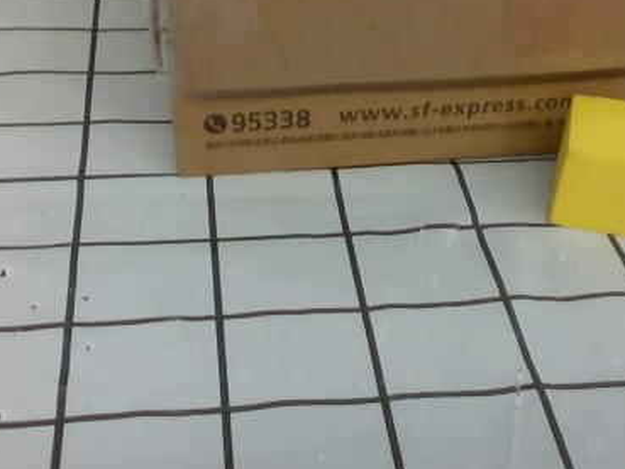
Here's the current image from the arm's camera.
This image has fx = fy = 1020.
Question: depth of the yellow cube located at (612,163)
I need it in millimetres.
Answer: 355

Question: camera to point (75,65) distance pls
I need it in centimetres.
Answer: 45.8

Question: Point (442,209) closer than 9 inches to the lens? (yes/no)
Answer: No.

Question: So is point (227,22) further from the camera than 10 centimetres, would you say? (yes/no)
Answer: Yes.

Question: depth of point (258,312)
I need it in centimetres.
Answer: 33.8

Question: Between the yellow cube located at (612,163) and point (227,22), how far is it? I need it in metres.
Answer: 0.140

